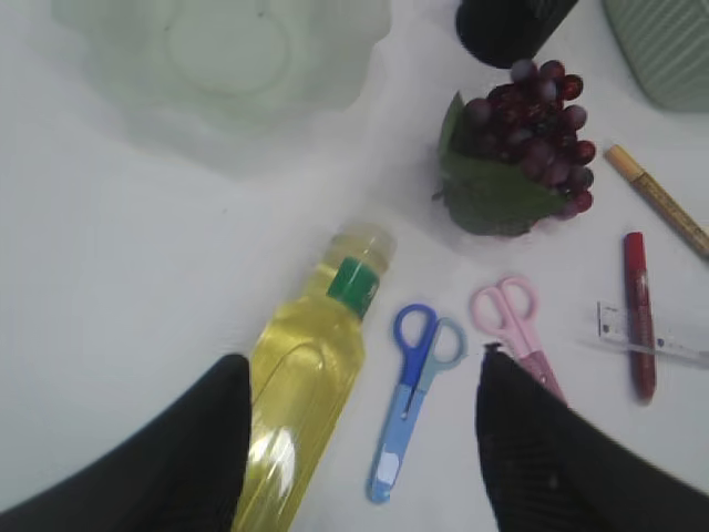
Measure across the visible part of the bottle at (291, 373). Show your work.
Physical span ≈ 5.7 cm
Endpoints: (250, 355), (348, 398)
Span in pixels = √((348 - 250)² + (398 - 355)²) = 107 px
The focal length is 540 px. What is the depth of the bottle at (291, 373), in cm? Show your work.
Depth = focal length · physical span / span in pixels = 540 · 5.7 / 107 = 28.8 cm
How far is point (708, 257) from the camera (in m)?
0.441
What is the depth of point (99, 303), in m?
0.328
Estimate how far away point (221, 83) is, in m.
0.397
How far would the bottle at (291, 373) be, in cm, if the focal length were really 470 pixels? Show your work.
Depth = focal length · physical span / span in pixels = 470 · 5.7 / 107 = 25.0 cm
